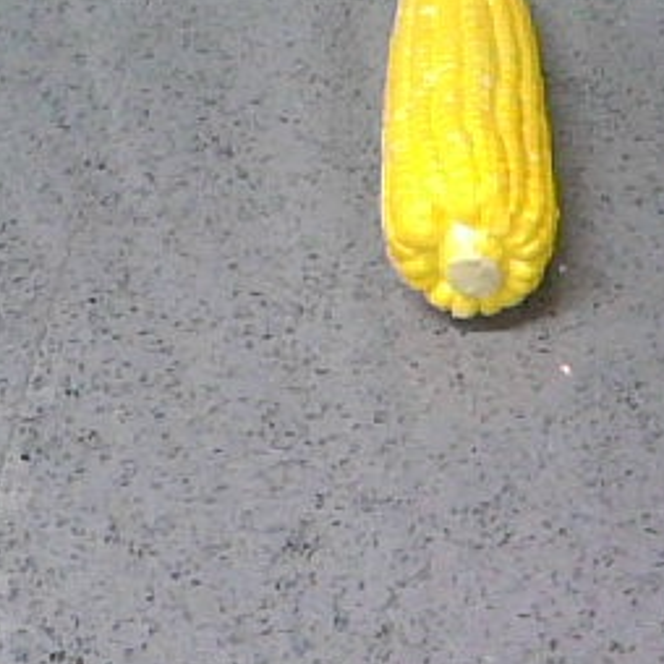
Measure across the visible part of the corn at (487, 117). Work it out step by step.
Real span ≈ 4.7 cm
Opposite edges: (385, 117), (547, 117)
Span in the image = 547 - 385 = 162 px
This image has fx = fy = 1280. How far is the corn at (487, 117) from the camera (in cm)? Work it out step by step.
Depth = focal length × real span / span in the image = 1280 × 4.7 / 162 = 37.1 cm
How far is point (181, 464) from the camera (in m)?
0.351
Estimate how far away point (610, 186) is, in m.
0.412
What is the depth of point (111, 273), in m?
0.396
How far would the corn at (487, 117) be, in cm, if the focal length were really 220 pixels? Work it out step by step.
Depth = focal length × real span / span in the image = 220 × 4.7 / 162 = 6.4 cm
